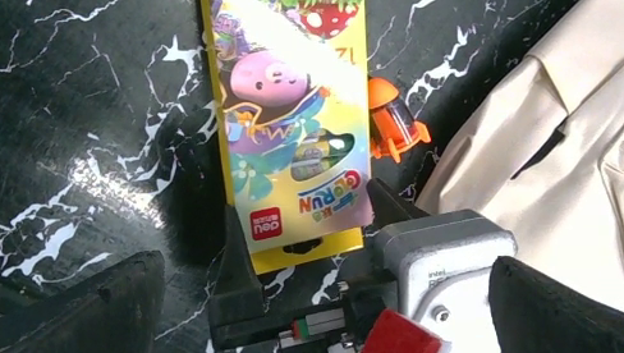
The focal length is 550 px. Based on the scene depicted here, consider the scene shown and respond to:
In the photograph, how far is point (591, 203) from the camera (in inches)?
14.82

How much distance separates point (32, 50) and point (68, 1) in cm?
3.0

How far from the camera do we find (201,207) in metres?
0.334

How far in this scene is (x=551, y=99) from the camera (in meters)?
0.370

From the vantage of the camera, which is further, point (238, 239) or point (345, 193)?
point (345, 193)

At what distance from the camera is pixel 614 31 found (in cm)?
37.4

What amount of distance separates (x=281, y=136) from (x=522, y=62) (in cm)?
17.2

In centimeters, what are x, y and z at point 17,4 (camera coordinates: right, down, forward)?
(-14.0, -8.2, 27.0)

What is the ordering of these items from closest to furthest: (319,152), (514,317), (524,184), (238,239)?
(514,317) < (238,239) < (319,152) < (524,184)

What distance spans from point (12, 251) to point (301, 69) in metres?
0.185

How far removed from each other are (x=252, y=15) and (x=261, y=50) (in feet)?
0.060

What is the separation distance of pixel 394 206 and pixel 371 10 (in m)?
0.121

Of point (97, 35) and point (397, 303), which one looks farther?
point (97, 35)

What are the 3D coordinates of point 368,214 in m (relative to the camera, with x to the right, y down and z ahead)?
(0.037, 0.025, 0.356)

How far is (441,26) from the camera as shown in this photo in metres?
0.360

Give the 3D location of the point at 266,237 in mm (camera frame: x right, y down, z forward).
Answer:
(-27, 37, 333)

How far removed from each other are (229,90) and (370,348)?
0.587ft

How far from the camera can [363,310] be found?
178 mm

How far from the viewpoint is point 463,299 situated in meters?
0.167

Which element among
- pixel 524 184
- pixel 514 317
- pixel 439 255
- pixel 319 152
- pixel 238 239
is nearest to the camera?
pixel 514 317

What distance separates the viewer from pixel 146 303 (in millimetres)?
136

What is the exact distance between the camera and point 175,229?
1.087 ft

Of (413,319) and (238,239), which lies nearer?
(413,319)
